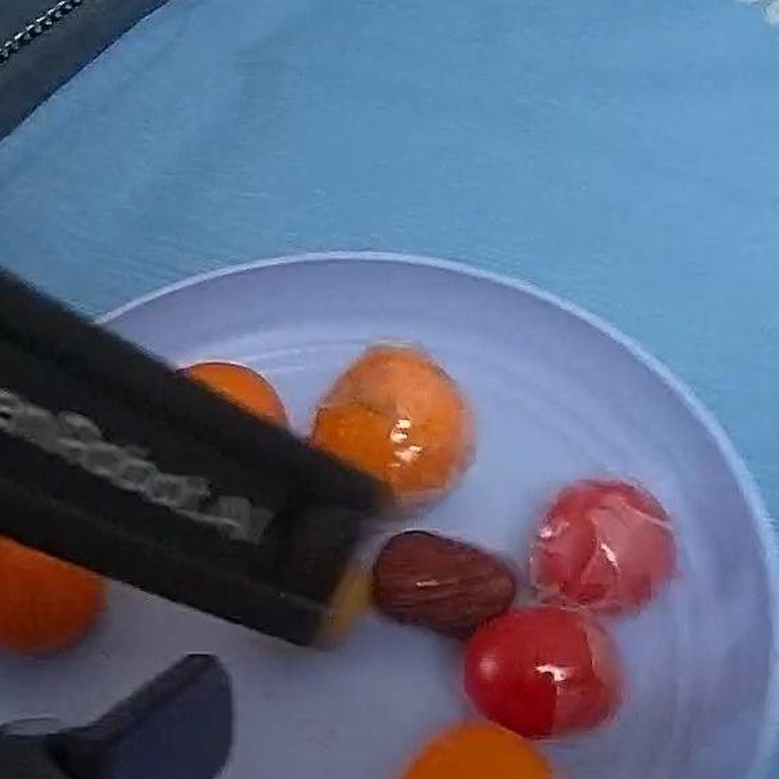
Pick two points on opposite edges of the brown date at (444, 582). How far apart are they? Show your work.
Actual span ~ 2.1 cm
Edge pixels: (428, 631), (459, 540)
Apparent span = sqrt((459 - 428)**2 + (631 - 540)**2) = 96 px
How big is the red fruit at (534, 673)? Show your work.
Actual span ~ 3.2 cm
Edge pixels: (464, 690), (615, 655)
Apparent span = sqrt((615 - 464)**2 + (690 - 655)**2) = 155 px
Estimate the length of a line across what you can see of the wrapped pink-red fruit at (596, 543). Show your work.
Actual span ~ 3.2 cm
Edge pixels: (537, 528), (675, 564)
Apparent span = sqrt((675 - 537)**2 + (564 - 528)**2) = 143 px
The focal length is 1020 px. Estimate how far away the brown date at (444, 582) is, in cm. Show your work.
Distance = focal length * actual span / apparent span = 1020 * 2.1 / 96 = 22.3 cm
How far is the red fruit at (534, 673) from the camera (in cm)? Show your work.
Distance = focal length * actual span / apparent span = 1020 * 3.2 / 155 = 21.1 cm
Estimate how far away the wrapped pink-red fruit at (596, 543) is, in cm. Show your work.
Distance = focal length * actual span / apparent span = 1020 * 3.2 / 143 = 22.8 cm
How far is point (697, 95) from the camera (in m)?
0.368
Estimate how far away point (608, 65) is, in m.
0.380
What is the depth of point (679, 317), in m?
0.298
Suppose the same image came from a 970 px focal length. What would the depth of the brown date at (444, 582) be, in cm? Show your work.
Distance = focal length * actual span / apparent span = 970 * 2.1 / 96 = 21.2 cm
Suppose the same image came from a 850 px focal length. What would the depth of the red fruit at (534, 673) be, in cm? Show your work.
Distance = focal length * actual span / apparent span = 850 * 3.2 / 155 = 17.5 cm
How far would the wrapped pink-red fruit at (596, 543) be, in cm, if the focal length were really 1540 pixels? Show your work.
Distance = focal length * actual span / apparent span = 1540 * 3.2 / 143 = 34.5 cm
